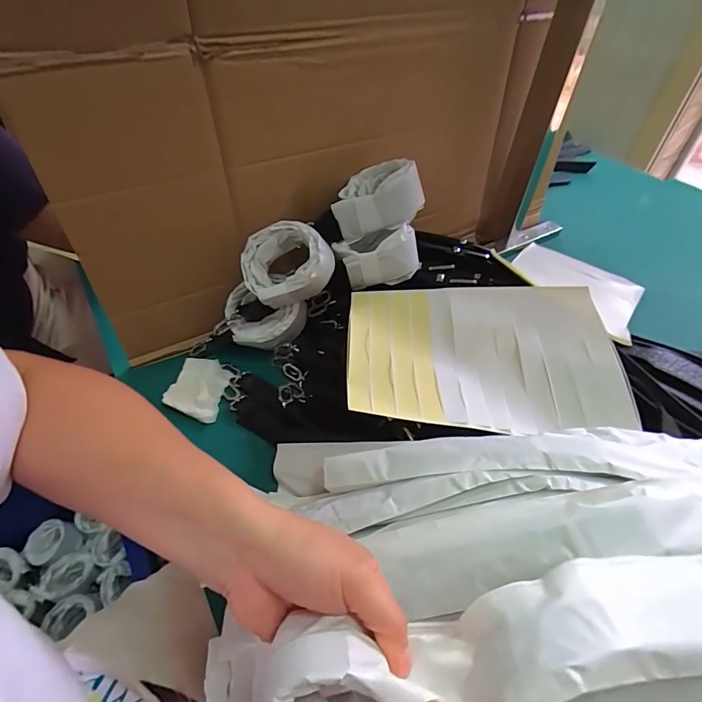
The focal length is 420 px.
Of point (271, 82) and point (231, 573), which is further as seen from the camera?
point (271, 82)

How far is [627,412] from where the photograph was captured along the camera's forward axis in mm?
404

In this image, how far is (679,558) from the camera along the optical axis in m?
0.253

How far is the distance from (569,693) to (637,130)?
1.942 m

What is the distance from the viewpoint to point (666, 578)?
241 millimetres

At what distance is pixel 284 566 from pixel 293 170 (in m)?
0.431

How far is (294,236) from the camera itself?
0.469 metres

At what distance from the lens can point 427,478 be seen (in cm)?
34.3

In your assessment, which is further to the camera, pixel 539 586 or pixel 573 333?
pixel 573 333

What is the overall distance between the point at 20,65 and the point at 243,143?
34.5 cm

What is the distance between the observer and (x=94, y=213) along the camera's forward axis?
414mm

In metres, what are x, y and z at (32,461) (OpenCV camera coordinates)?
(-0.201, 0.070, 0.267)

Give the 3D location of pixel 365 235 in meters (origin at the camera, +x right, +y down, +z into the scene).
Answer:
(0.018, -0.143, 0.522)

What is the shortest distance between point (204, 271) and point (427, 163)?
15.56 inches

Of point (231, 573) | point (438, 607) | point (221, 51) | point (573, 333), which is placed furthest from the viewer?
point (573, 333)

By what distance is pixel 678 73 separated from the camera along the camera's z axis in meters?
1.406

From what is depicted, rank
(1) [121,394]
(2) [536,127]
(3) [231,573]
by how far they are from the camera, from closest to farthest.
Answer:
(3) [231,573]
(1) [121,394]
(2) [536,127]

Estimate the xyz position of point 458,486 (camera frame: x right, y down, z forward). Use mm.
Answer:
(84, 105, 331)

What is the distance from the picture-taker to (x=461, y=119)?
621mm

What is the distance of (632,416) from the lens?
0.401m

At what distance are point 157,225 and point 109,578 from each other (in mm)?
752

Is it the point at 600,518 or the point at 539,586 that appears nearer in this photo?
the point at 539,586

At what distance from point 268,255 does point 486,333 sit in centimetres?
26.0
